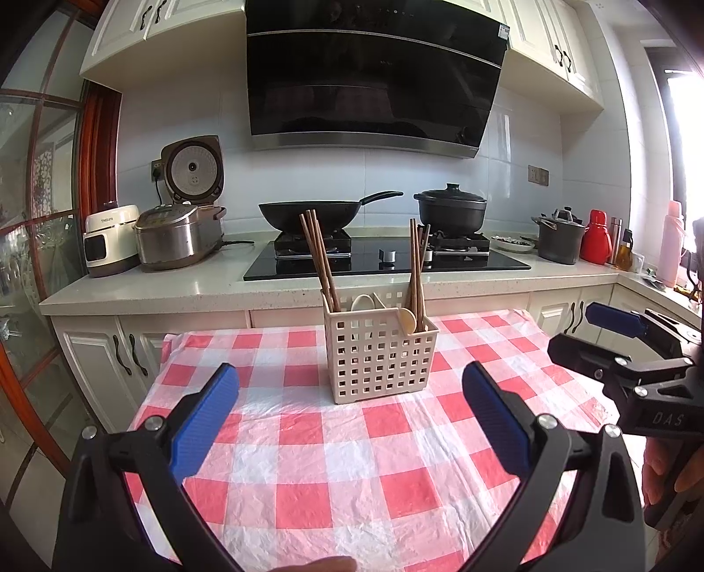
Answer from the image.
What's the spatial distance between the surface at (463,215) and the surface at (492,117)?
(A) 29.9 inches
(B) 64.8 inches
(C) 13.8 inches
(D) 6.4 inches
(A) 29.9 inches
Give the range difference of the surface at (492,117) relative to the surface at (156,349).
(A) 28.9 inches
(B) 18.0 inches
(B) 18.0 inches
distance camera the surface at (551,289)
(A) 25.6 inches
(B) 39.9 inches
(A) 25.6 inches
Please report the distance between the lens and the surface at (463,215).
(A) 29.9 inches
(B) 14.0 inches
(A) 29.9 inches
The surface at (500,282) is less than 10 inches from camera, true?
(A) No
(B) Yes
(A) No
